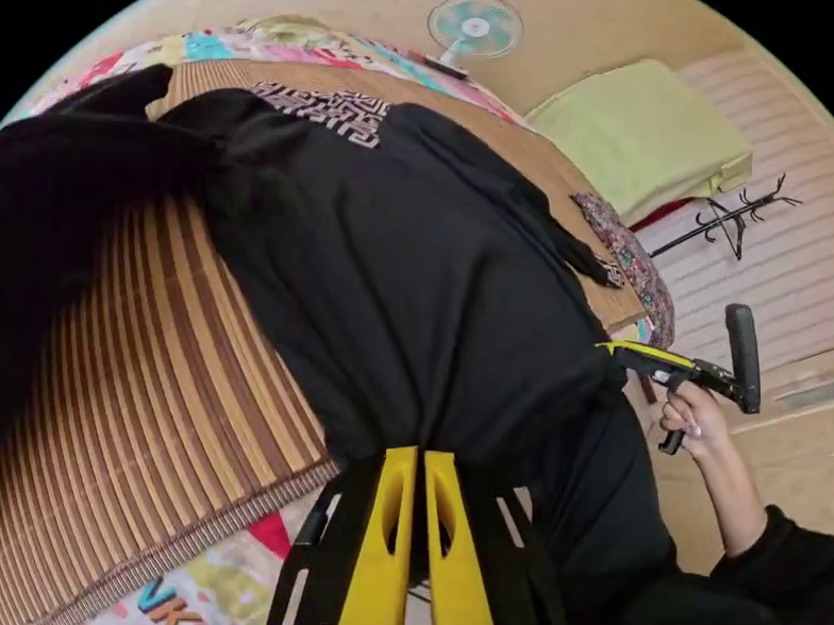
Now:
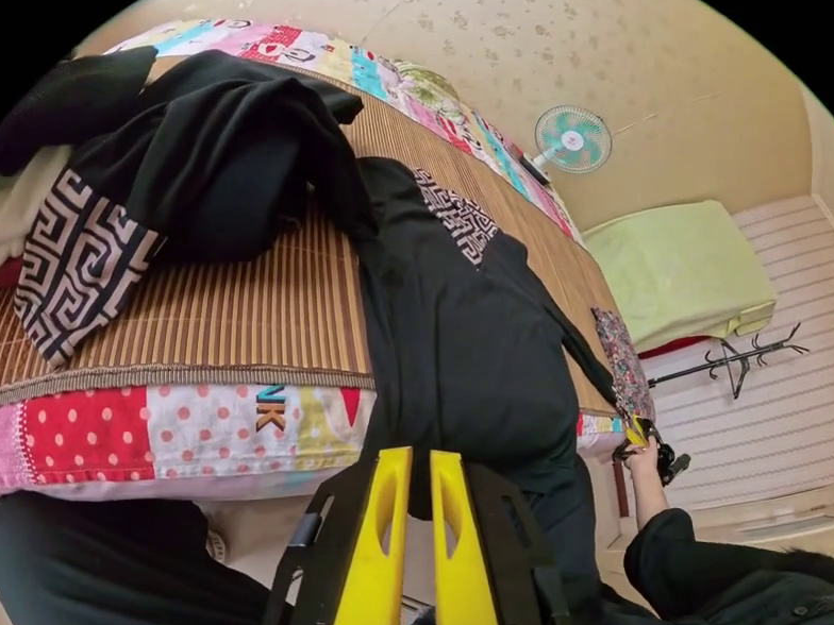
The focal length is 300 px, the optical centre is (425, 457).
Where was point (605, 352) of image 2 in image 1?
[603, 242]
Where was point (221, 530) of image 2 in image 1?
hidden
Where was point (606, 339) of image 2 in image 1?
[600, 227]
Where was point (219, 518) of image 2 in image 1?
hidden
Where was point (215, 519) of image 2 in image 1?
hidden
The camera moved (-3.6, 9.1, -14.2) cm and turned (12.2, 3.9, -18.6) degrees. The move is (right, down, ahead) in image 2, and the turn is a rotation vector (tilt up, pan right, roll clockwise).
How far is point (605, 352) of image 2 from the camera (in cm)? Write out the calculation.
In image 1: (603, 242)
Lens distortion: too large to triangulate
Depth by eye: about 83.6 cm
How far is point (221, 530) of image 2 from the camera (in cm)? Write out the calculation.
In image 1: hidden, so can't triangulate
Depth by eye: about 70.3 cm
